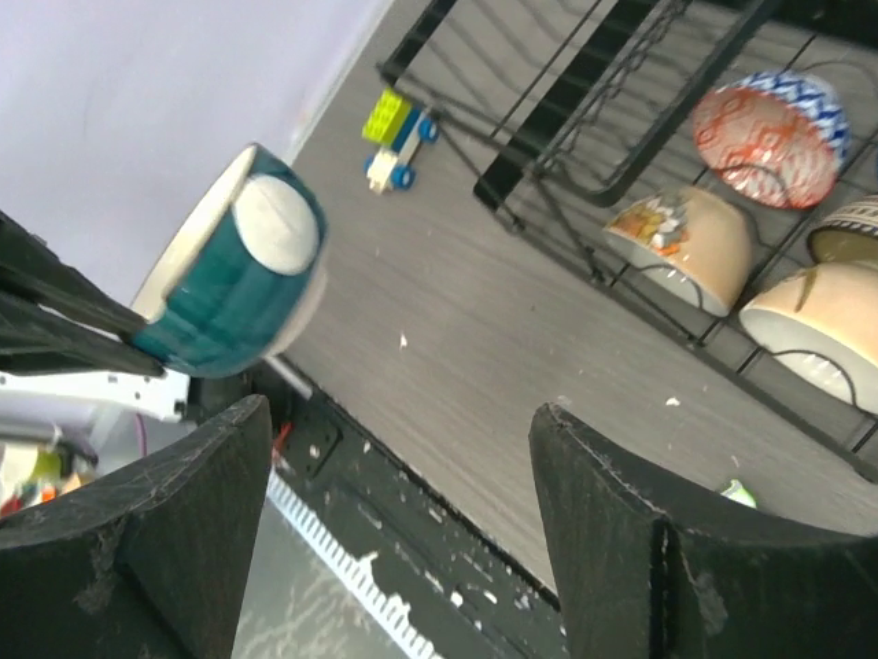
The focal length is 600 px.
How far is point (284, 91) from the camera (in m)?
0.858
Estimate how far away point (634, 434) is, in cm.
50.6
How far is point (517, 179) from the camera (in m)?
0.600
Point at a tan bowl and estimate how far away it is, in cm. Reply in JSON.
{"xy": [840, 321], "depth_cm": 34.7}
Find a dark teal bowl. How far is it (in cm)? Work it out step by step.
Position in the image: (218, 321)
Edges: (176, 369), (296, 176)
Span in the image = √((296 - 176)² + (369 - 176)²) = 227 px
Physical span ≈ 9.9 cm
Depth = focal length · physical span / span in the image = 600 · 9.9 / 227 = 26.2 cm
